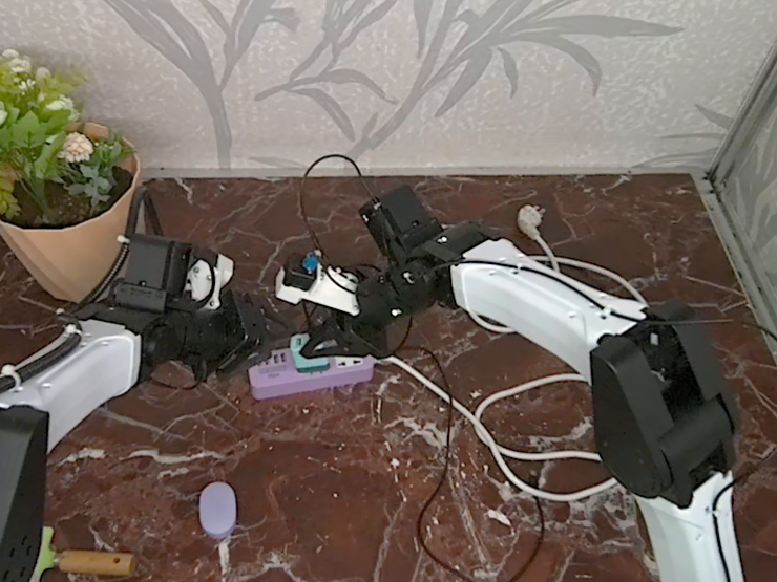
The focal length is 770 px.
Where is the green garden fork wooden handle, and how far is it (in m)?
(92, 562), 0.832 m
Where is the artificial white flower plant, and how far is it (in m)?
(13, 120), 0.887 m
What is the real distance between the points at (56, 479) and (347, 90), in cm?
66.6
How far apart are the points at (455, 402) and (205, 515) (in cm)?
33.1
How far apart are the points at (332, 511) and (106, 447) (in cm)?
28.4
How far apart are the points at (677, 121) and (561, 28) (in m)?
0.273
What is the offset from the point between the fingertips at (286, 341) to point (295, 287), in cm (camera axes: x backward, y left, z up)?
8.4, -1.4, 6.8
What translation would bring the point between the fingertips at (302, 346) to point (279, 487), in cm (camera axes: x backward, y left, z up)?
1.1, 2.7, -16.4
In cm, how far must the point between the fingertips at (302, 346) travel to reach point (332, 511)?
19.1
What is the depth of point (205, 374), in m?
0.850
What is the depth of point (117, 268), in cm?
75.5
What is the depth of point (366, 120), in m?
1.198
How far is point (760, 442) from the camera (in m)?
0.946
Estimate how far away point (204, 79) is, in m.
1.137
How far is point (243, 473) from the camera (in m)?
0.920
